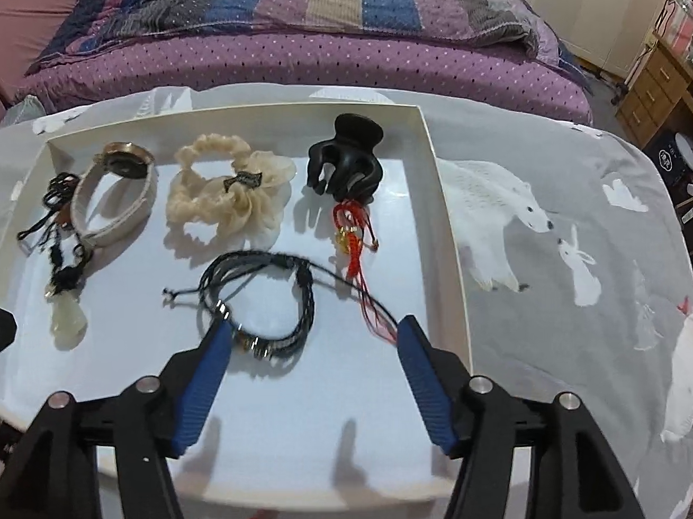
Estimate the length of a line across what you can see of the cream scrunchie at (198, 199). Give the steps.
True span: about 6.3 cm
Edge pixels: (216, 232), (242, 139)
Apparent span = sqrt((242 - 216)^2 + (232 - 139)^2) = 97 px
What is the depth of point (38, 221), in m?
0.203
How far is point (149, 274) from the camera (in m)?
0.194
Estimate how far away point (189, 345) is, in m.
0.173
